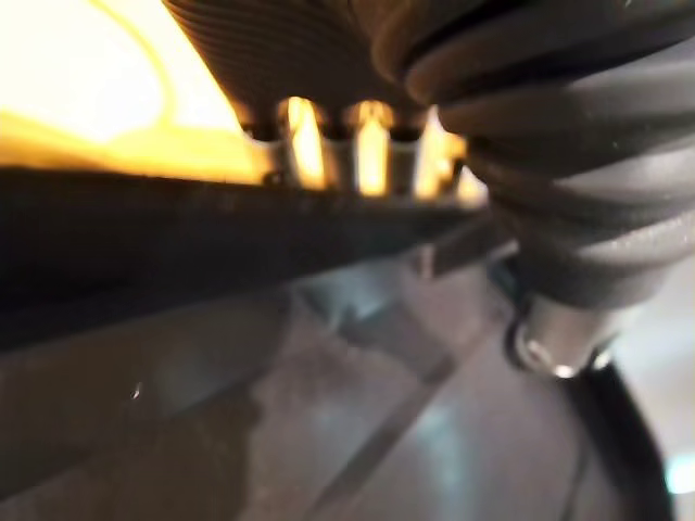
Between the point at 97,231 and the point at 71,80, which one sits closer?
the point at 97,231

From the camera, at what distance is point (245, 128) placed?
10.8 cm

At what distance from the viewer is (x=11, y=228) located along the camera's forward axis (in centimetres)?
10.3

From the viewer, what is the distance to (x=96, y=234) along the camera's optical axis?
12.0 cm

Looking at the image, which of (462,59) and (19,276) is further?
(19,276)

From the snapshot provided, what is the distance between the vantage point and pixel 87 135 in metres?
0.14

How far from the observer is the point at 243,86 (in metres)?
0.10

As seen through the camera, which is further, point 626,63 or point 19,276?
point 19,276

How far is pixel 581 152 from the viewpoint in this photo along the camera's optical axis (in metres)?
0.06

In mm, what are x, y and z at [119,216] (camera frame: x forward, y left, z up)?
(122, 88, 19)

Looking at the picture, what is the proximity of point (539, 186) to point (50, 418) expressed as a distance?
0.598ft

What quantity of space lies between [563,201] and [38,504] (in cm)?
19.1

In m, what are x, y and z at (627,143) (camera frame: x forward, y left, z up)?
(0.054, -0.044, 0.020)

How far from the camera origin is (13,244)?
0.345 ft

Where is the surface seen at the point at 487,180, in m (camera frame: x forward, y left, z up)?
(0.070, -0.027, 0.019)

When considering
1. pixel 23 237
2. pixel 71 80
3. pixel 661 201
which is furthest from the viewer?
pixel 71 80

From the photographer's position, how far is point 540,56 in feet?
0.18

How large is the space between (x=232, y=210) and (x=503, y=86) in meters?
0.08

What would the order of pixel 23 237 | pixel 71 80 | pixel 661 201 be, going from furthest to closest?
pixel 71 80 > pixel 23 237 > pixel 661 201

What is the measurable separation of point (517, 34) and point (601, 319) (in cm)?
5.2

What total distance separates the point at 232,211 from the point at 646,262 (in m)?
0.10

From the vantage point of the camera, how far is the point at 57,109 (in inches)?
5.25
